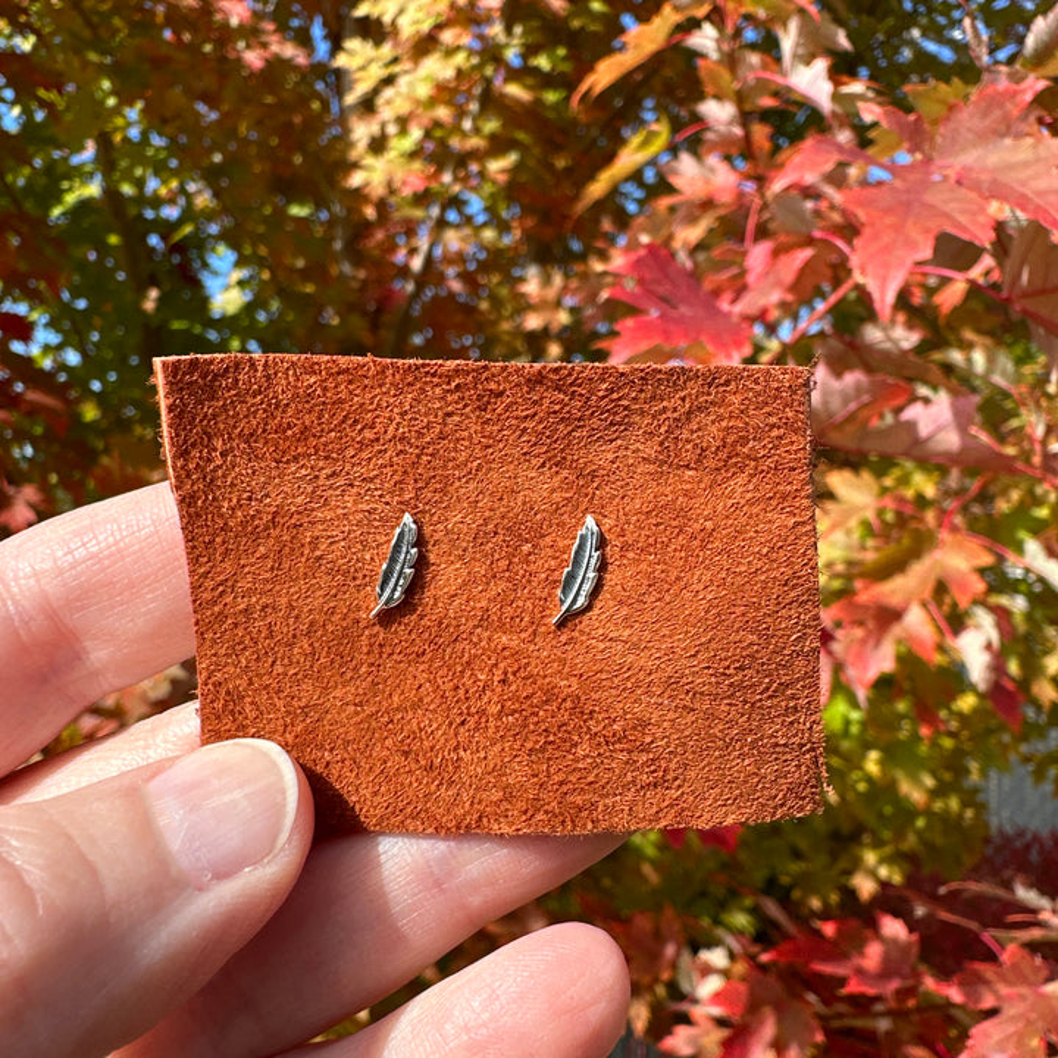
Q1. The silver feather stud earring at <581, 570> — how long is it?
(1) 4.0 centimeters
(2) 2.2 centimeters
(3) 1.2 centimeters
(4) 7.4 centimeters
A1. (3) 1.2 centimeters

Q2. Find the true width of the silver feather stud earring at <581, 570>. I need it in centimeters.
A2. 0.3 centimeters

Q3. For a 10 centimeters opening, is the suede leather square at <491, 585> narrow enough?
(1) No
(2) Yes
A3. (2) Yes

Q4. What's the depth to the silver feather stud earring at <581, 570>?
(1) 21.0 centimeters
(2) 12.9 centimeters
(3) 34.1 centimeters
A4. (2) 12.9 centimeters

